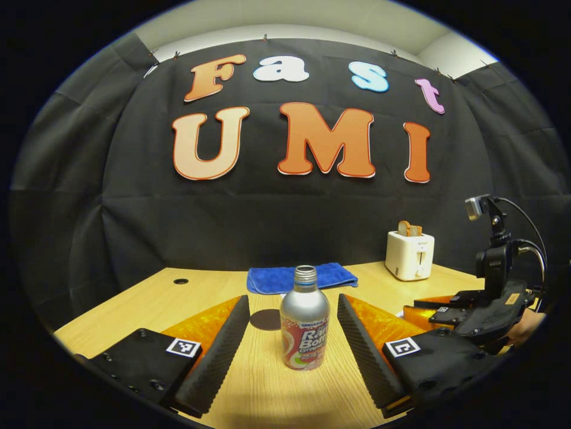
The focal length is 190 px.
Find the real distance, not the image one, between the bottle at <304, 326> and the point at <402, 297>.
approx. 355 mm
I want to know how far the bottle at <304, 326> is from the camera.
approx. 180 mm
Tell me if the point at <358, 271> is beyond 350 mm from the camera. Write 1 for yes and 0 for no.
1
